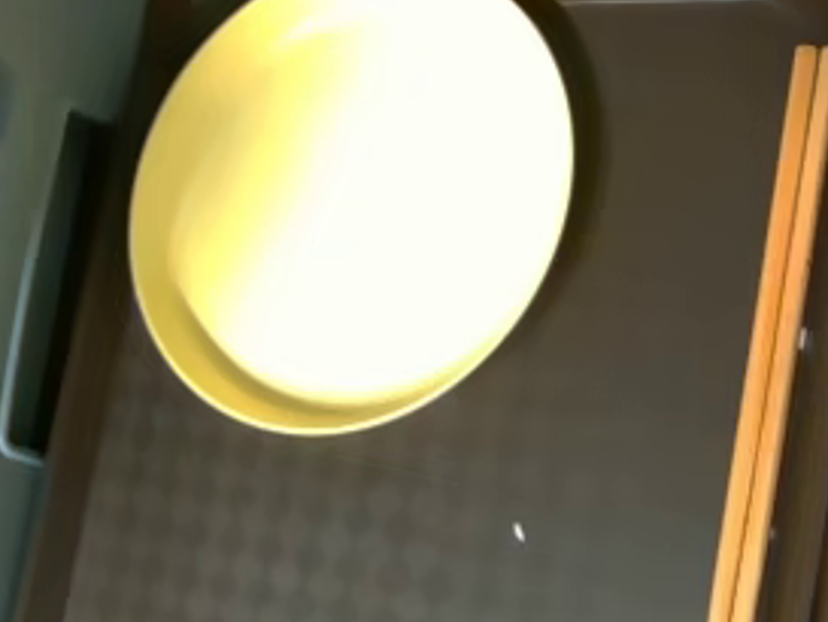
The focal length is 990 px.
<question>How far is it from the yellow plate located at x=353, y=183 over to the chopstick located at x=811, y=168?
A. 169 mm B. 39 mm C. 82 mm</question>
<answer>A</answer>
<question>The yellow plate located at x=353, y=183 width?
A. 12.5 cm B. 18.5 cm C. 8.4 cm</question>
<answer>B</answer>
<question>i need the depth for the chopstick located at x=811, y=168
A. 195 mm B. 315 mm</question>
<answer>B</answer>
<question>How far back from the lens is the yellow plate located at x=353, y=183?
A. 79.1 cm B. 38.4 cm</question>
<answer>B</answer>
